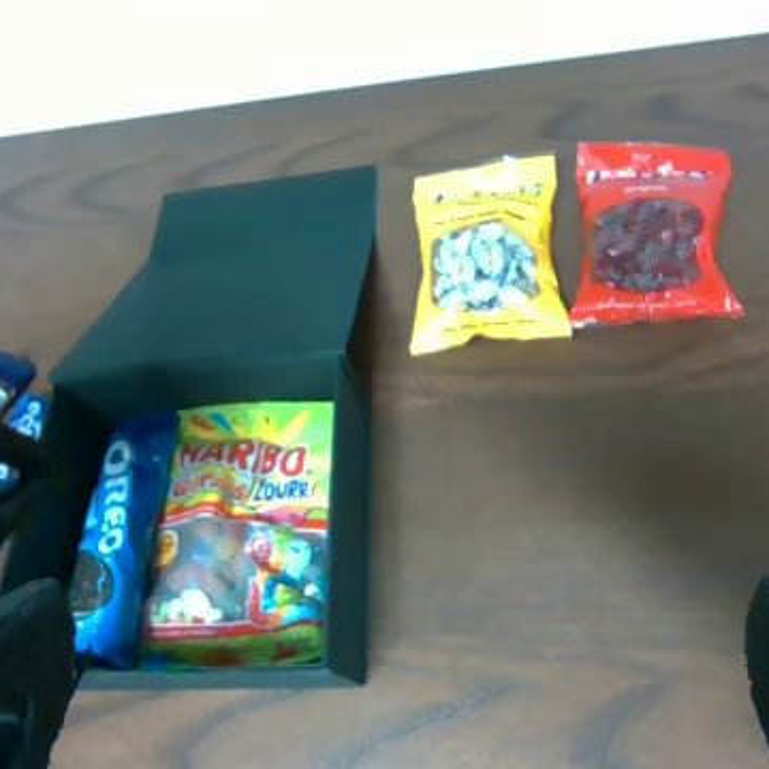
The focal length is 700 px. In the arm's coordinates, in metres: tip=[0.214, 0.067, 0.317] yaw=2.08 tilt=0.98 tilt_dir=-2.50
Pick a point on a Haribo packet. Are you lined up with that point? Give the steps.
Haribo packet: pixel (242, 552)
Spot straight below the gripper: (517, 754)
Gap right in the image ≈ -0.162 m
Gap up in the image ≈ 0.112 m
Image right, in the arm's axes = (cos(yaw), sin(yaw)) = (cos(2.08), sin(2.08)) = (-0.487, 0.873)
Image up, in the arm's axes = (-sin(yaw), cos(yaw)) = (-0.873, -0.487)
Move = gap right × image right + gap up × image up = -0.162 × (-0.487, 0.873) + 0.112 × (-0.873, -0.487) = (-0.019, -0.196) m
Goal = tip + move = (0.214, 0.067) + (-0.019, -0.196) = (0.195, -0.129) m
Length of the move = √((-0.019)² + (-0.196)²) = 0.197 m
Lined up (within 0.02 m)? 0.197 ≥ 0.02, so no
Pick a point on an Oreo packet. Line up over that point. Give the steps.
Oreo packet: pixel (110, 588)
Spot straight below the gripper: (517, 754)
Gap right in the image ≈ -0.235 m
Gap up in the image ≈ 0.086 m
Image right, in the arm's axes = (cos(yaw), sin(yaw)) = (cos(2.08), sin(2.08)) = (-0.487, 0.873)
Image up, in the arm's axes = (-sin(yaw), cos(yaw)) = (-0.873, -0.487)
Move = gap right × image right + gap up × image up = -0.235 × (-0.487, 0.873) + 0.086 × (-0.873, -0.487) = (0.039, -0.247) m
Goal = tip + move = (0.214, 0.067) + (0.039, -0.247) = (0.253, -0.180) m
Length of the move = √(0.039² + (-0.247)²) = 0.250 m
Already lined up (within 0.02 m)? 0.250 ≥ 0.02, so no
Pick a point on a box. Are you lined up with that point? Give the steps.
Box: pixel (227, 327)
Spot straight below the gripper: (517, 754)
Gap right in the image ≈ -0.170 m
Gap up in the image ≈ 0.251 m
Image right, in the arm's axes = (cos(yaw), sin(yaw)) = (cos(2.08), sin(2.08)) = (-0.487, 0.873)
Image up, in the arm's axes = (-sin(yaw), cos(yaw)) = (-0.873, -0.487)
Move = gap right × image right + gap up × image up = -0.170 × (-0.487, 0.873) + 0.251 × (-0.873, -0.487) = (-0.136, -0.271) m
Goal = tip + move = (0.214, 0.067) + (-0.136, -0.271) = (0.078, -0.204) m
Length of the move = √((-0.136)² + (-0.271)²) = 0.303 m
Lined up (within 0.02 m)? 0.303 ≥ 0.02, so no
